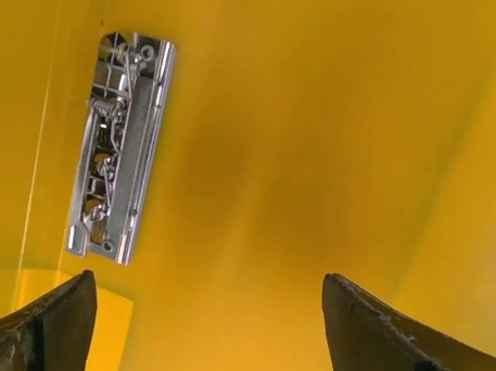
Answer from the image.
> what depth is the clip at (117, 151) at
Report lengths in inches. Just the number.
8.0
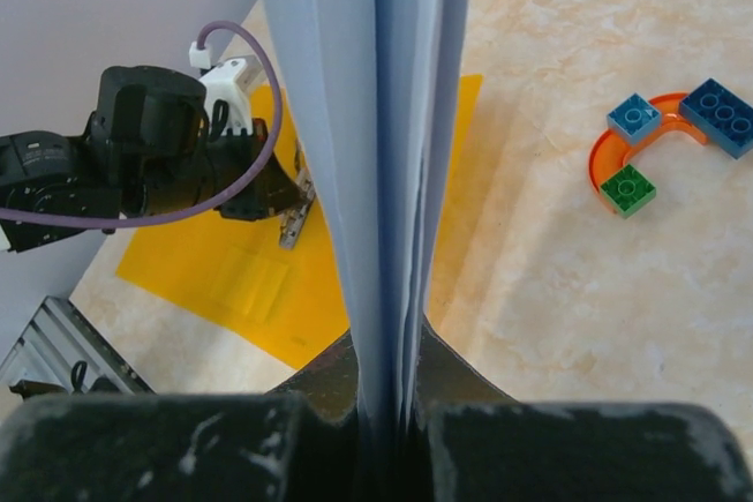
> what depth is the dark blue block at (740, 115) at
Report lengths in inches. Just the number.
15.8
